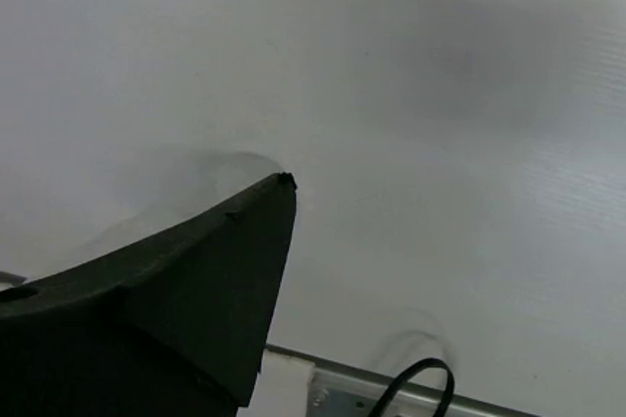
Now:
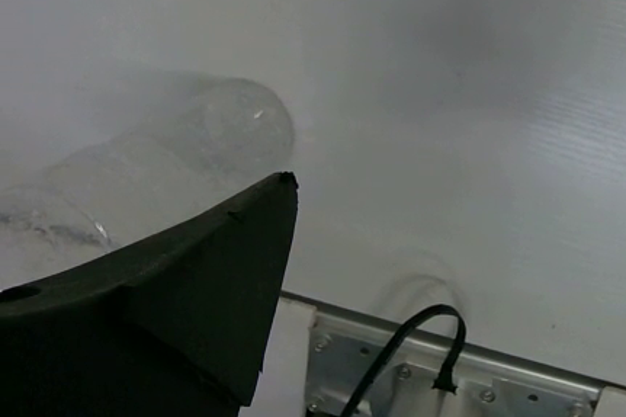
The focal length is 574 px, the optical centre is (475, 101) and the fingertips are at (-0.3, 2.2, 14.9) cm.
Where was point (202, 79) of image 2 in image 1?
[212, 152]
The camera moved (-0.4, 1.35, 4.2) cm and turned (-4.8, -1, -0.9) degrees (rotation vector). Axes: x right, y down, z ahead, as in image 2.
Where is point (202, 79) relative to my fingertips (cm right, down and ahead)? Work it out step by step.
Match in image 1: (212, 152)
Lens distortion: small
With the camera's turn undone = (212, 152) rotated by (4.8, 1, 0.9) degrees = (225, 100)
Shift in x = 225 - 202 = 23 px
Pixels from centre = 225 - 475 = -250 px
Depth = (focal length * move right - pixels from centre * move ahead) / shift = (574 * (-0.4) - (-250) * 4.2) / 23 = (-229.6 - (-1050)) / 23 = 820.4 / 23 = 35.7 cm
Right of the camera = (x - centre x) * depth / focal length = (202 - 475) * 35.7 / 574 = -17.0 cm
Down from the camera = (y - centre y) * depth / focal length = (79 - 101) * 35.7 / 574 = -1.4 cm
From the fingertips = (right, down, depth) - fingertips = (-17.0, -1.4, 35.7) - (-0.3, 2.2, 14.9) = (-16.7, -3.6, 20.8) cm
If I closed now, would that point be between the fingertips? no
